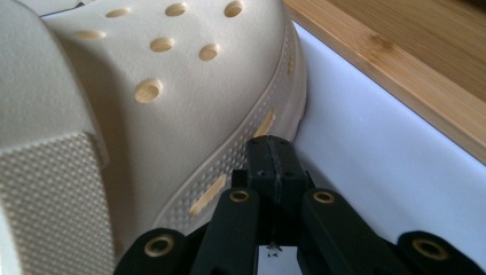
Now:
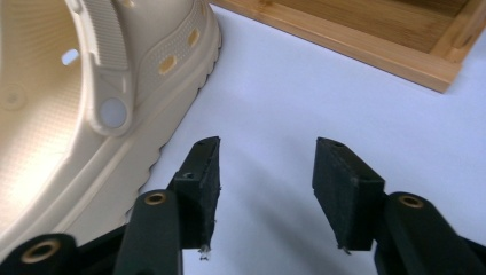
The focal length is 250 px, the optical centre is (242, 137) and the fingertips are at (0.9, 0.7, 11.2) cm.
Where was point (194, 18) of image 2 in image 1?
[275, 90]
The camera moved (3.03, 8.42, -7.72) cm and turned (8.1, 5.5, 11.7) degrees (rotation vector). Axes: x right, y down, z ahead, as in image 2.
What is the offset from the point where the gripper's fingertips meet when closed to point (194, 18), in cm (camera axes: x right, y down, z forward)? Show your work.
Match in image 1: (275, 90)
Lens distortion: small
Corrected for the turn = (275, 90) rotated by (-8.1, -5.5, -11.7) degrees = (244, 123)
Disparity in y = 123 − 18 = 105 px
Pixels from centre = 123 − 137 = -14 px
Depth = (focal length × move down − pixels from centre × move ahead) ÷ disparity = (250 × 8.42 − (-14) × (-7.72)) ÷ 105 = (2105 − 108.08) ÷ 105 = 1996.92 ÷ 105 = 19.0 cm
Right of the camera = (x − centre x) × depth ÷ focal length = (194 − 242) × 19.0 ÷ 250 = -3.6 cm
Down from the camera = (y − centre y) × depth ÷ focal length = (18 − 137) × 19.0 ÷ 250 = -9.0 cm
From the fingertips = (right, down, depth) − fingertips = (-3.6, -9.0, 19.0) − (0.9, 0.7, 11.2) = (-4.5, -9.7, 7.8) cm
Between the fingers? no
